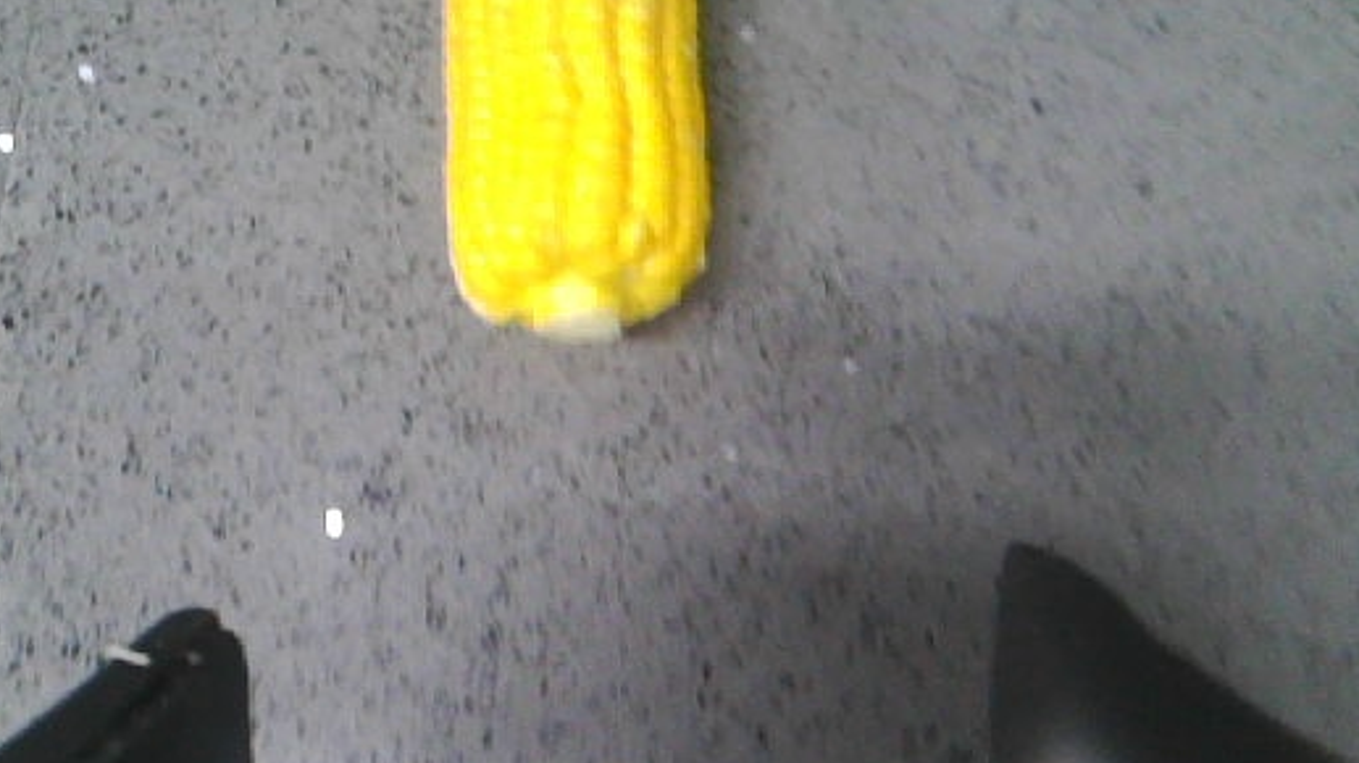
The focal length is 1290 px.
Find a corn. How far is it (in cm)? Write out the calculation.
Position in the image: (579, 188)
Endpoints: (447, 40), (694, 36)
Apparent size = sqrt((694 - 447)^2 + (40 - 36)^2) = 247 px
Actual size: about 4.6 cm
Depth = focal length * actual size / apparent size = 1290 * 4.6 / 247 = 24.0 cm
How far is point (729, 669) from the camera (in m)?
0.251
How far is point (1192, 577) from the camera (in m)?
0.255
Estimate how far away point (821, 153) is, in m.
0.277
